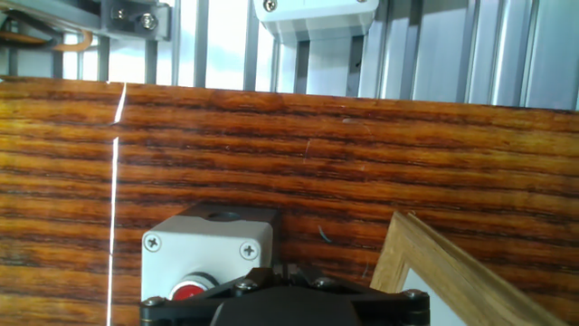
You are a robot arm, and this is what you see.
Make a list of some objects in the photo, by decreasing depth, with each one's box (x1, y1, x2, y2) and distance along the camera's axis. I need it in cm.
1. white plastic box: [141, 205, 278, 300], 24.2 cm
2. wooden picture frame: [371, 212, 565, 326], 19.8 cm

